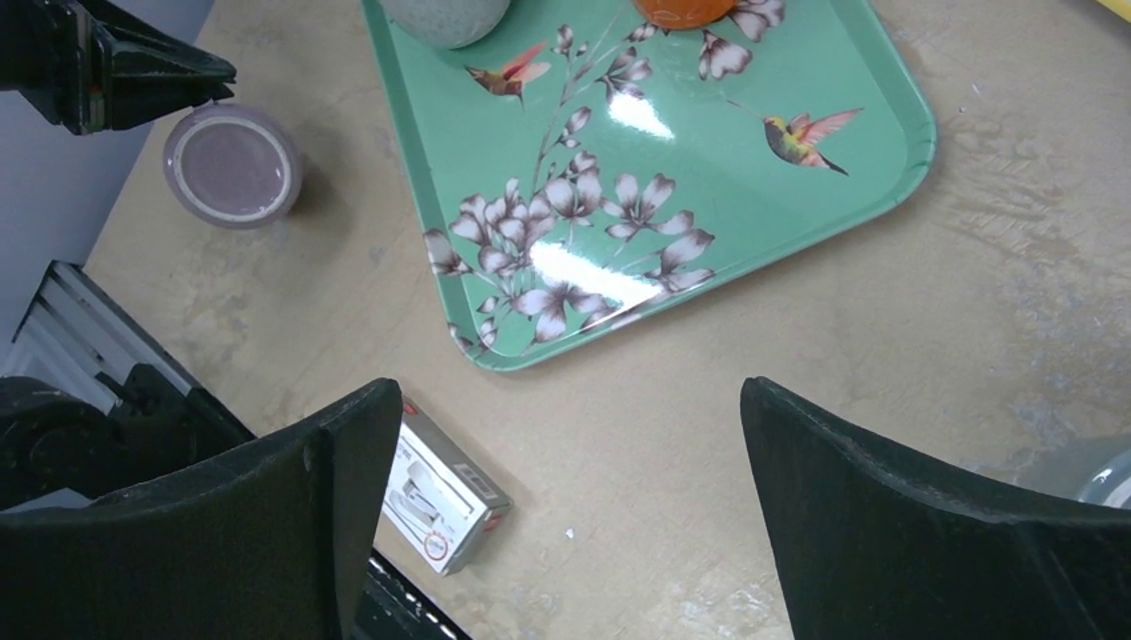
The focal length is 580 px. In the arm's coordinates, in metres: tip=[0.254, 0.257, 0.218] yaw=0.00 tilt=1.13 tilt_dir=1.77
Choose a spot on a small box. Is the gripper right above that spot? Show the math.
Small box: pixel (446, 506)
Going straight down, the gripper lands at: (711, 419)
Offset right in the picture ≈ -0.156 m
Offset up in the picture ≈ -0.052 m
Picture right, in the arm's axes = (cos(yaw), sin(yaw)) = (cos(0.00), sin(0.00)) = (1.000, 0.000)
Picture up, in the arm's axes = (-sin(yaw), cos(yaw)) = (0.000, 1.000)
Move = offset right × picture right + offset up × picture up = -0.156 × (1.000, 0.000) + (-0.052) × (0.000, 1.000) = (-0.156, -0.052) m
Goal = tip + move = (0.254, 0.257) + (-0.156, -0.052) = (0.098, 0.205) m
Length of the move = √((-0.156)² + (-0.052)²) = 0.164 m
Lined up (within 0.02 m)? 0.164 ≥ 0.02, so no
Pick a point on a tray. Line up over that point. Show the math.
Tray: pixel (626, 172)
Going straight down, the gripper lands at: (711, 419)
Offset right in the picture ≈ -0.046 m
Offset up in the picture ≈ 0.157 m
Picture right, in the arm's axes = (cos(yaw), sin(yaw)) = (cos(0.00), sin(0.00)) = (1.000, 0.000)
Picture up, in the arm's axes = (-sin(yaw), cos(yaw)) = (0.000, 1.000)
Move = offset right × picture right + offset up × picture up = -0.046 × (1.000, 0.000) + 0.157 × (0.000, 1.000) = (-0.046, 0.157) m
Goal = tip + move = (0.254, 0.257) + (-0.046, 0.157) = (0.208, 0.414) m
Length of the move = √((-0.046)² + 0.157²) = 0.164 m
Lined up before moving (within 0.02 m)? 0.164 ≥ 0.02, so no
